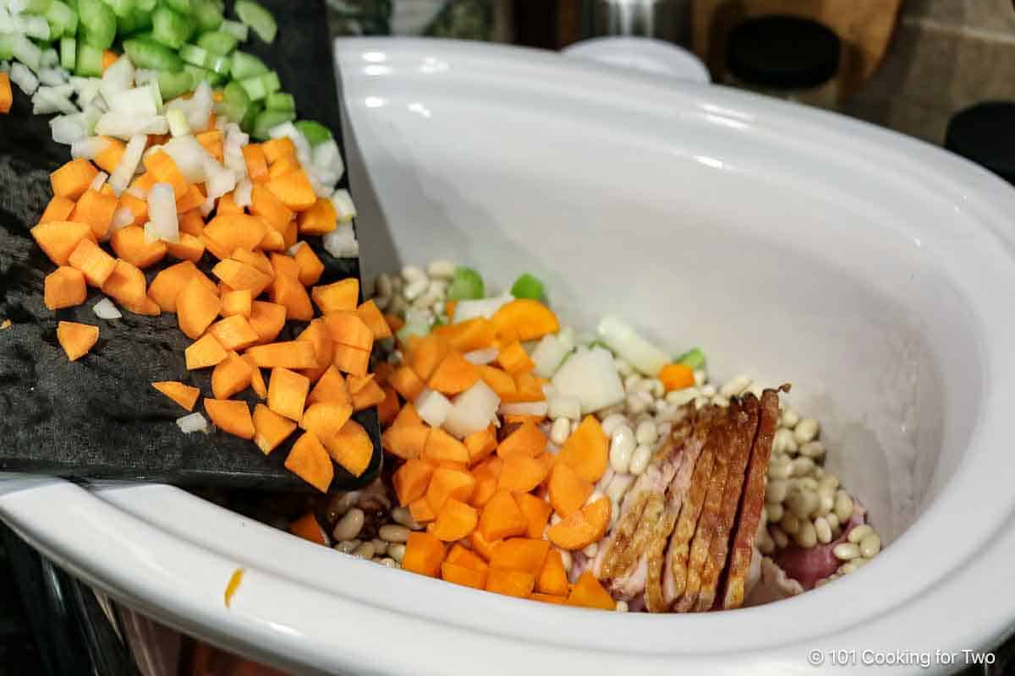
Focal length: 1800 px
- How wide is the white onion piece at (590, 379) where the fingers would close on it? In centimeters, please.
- about 2.3 cm
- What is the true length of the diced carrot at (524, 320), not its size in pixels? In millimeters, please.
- about 23 mm
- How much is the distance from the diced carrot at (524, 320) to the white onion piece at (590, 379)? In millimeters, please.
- about 36 mm
